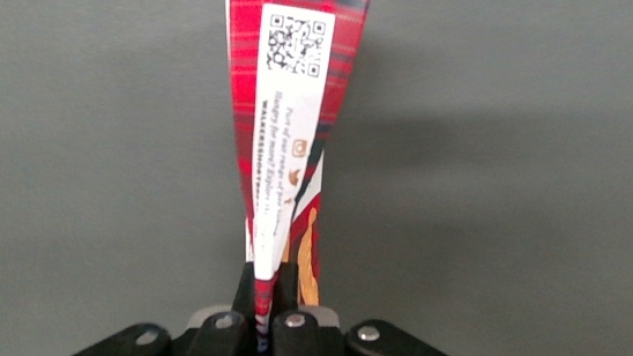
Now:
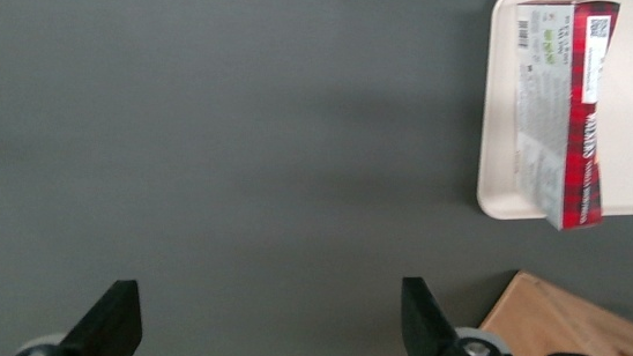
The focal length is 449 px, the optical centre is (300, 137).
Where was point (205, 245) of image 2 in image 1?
out of view
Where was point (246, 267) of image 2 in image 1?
out of view
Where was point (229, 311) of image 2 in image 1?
out of view
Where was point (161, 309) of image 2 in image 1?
out of view
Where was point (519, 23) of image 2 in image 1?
out of view
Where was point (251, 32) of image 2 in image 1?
hidden
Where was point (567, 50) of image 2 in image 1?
out of view
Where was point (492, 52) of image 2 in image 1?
out of view
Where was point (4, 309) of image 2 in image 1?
out of view
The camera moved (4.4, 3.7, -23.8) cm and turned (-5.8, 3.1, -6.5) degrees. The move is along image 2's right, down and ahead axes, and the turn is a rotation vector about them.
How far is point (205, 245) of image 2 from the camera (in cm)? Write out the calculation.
In image 1: out of view, so can't triangulate
Depth by eye ≈ 54.7 cm
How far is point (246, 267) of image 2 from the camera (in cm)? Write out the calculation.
In image 1: out of view, so can't triangulate
Depth by eye ≈ 55.6 cm
